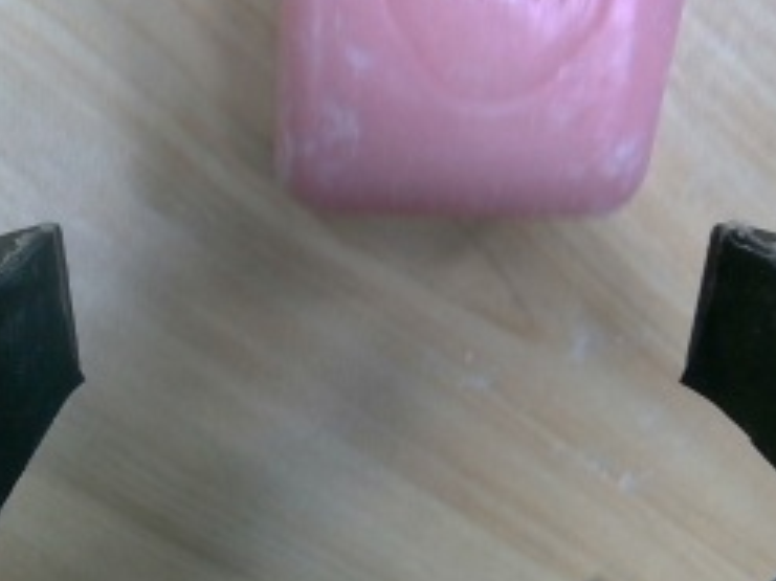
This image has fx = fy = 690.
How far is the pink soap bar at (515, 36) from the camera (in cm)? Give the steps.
Real size ≈ 4.6 cm
Edge pixels: (281, 36), (673, 36)
Size in the image = 673 - 281 = 392 px
Distance from the camera = focal length * real size / size in the image = 690 * 4.6 / 392 = 8.1 cm
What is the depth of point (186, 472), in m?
0.135
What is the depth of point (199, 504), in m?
0.138
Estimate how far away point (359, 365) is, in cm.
12.6
